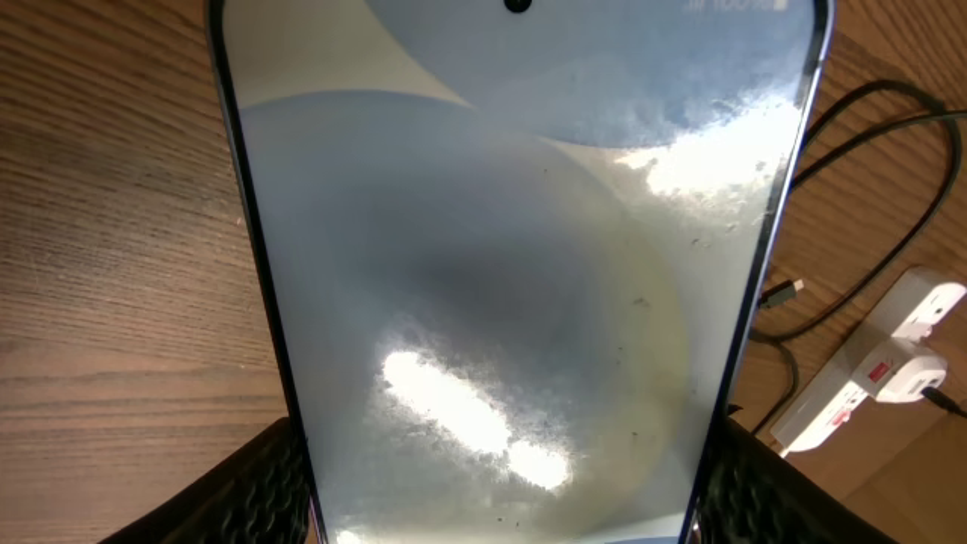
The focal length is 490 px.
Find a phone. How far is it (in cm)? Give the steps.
Position in the image: (515, 157)
Opposite edges: (259, 272), (762, 272)
Apparent size = 762 - 259 = 503 px
Real size ≈ 7.8 cm
Distance = focal length × real size / apparent size = 490 × 7.8 / 503 = 7.6 cm
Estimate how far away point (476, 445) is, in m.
0.089
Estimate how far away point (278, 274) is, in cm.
7.5
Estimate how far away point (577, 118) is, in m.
0.067
